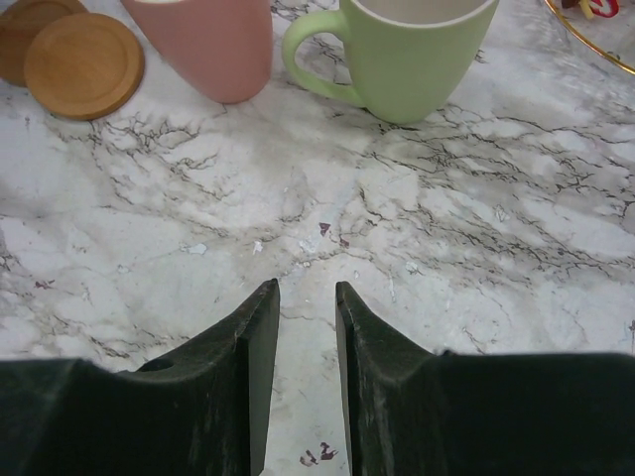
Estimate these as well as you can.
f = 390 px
**Which direction, left or right, do you sweep the pink mug at 216,42 to get it farther from the gripper, as the camera sees it?**
left

**To carry the pink mug at 216,42 over to the pale-green mug at 411,50, should the arm head toward the left side of the frame?**
no

**Which side of the pale-green mug at 411,50 is its far side from the gripper, left or right, as the camera sees it?**
right

